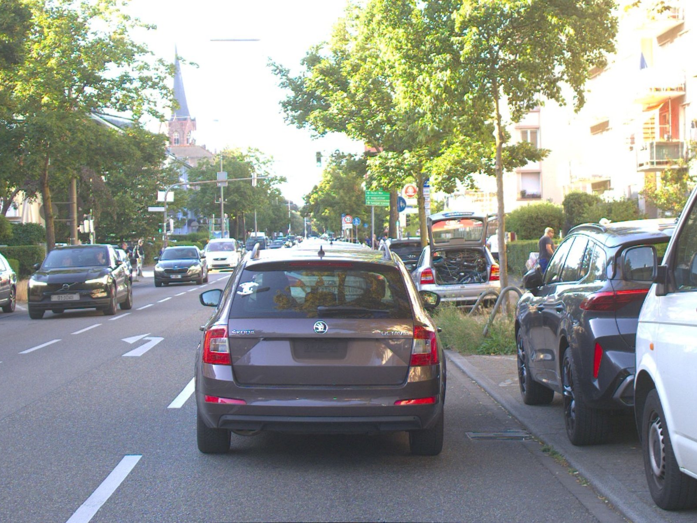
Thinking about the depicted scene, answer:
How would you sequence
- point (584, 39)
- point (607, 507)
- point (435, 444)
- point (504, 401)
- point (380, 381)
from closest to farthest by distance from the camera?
point (607, 507), point (380, 381), point (435, 444), point (504, 401), point (584, 39)

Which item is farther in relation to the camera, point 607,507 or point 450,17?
point 450,17

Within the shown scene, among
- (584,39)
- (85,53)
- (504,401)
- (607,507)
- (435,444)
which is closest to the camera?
(607,507)

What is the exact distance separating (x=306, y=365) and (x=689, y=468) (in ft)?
8.87

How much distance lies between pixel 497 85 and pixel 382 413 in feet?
39.2

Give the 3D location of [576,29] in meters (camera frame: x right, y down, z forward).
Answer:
(2.98, -3.02, 19.58)

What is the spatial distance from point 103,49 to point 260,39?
28.8 feet

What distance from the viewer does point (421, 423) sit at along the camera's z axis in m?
9.45

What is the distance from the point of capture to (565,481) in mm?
9627

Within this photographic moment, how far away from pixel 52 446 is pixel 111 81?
32.4 meters

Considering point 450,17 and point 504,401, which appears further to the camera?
point 450,17

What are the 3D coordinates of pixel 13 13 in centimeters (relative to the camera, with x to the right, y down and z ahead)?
(-539, -396, 2394)

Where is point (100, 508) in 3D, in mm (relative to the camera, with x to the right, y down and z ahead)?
(-1435, 1417, 8615)

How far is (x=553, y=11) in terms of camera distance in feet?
66.4

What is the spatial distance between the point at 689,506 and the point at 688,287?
3.78ft

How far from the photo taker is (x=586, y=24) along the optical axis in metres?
19.7

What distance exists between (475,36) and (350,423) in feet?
38.2

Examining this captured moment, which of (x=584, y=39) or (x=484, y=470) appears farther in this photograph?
(x=584, y=39)

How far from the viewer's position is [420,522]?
8.16m

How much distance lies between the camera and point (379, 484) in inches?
370

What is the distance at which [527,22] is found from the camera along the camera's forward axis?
21521 mm

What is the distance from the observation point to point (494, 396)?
14893 mm

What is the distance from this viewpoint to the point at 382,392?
944 centimetres
